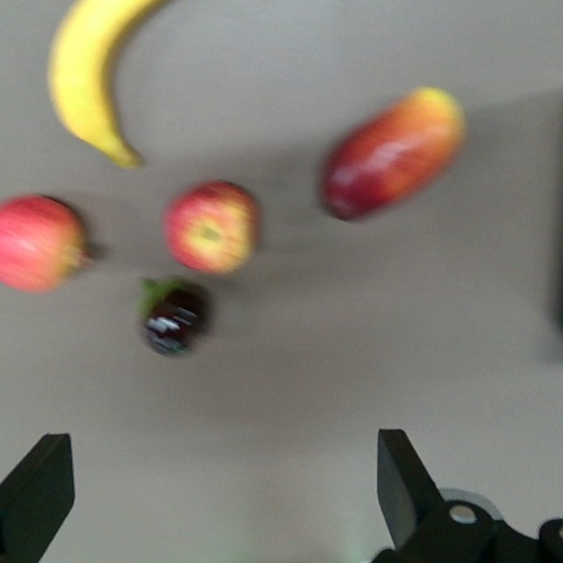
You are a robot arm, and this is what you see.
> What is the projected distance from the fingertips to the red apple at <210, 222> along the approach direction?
230 mm
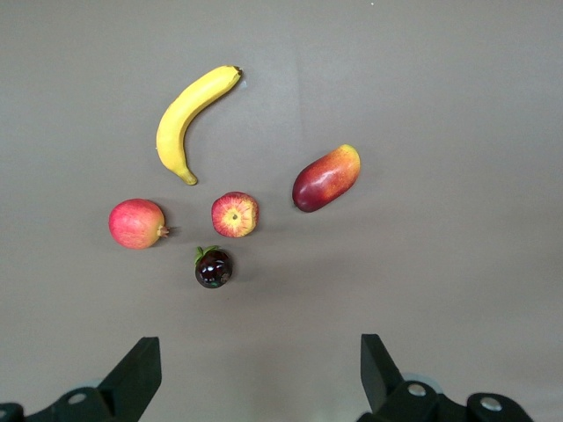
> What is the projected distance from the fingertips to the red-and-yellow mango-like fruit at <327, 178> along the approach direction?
339 mm
